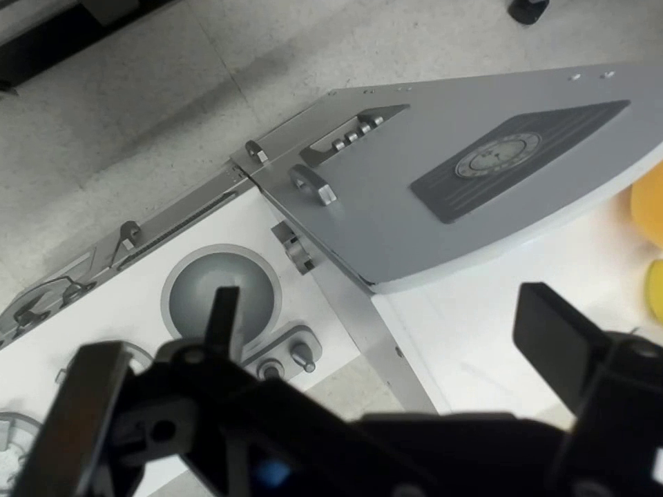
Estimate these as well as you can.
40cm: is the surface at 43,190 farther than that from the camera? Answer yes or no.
Yes.
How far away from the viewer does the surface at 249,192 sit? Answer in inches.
Roughly 25.7in from the viewpoint.
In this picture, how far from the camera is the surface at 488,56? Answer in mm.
Roughly 1185mm from the viewpoint.
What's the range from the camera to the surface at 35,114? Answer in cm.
95.1cm or so.
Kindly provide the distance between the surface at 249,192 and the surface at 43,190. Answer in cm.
My estimate is 58.7cm.
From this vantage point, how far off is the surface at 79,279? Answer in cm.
Its depth is about 74.3cm.
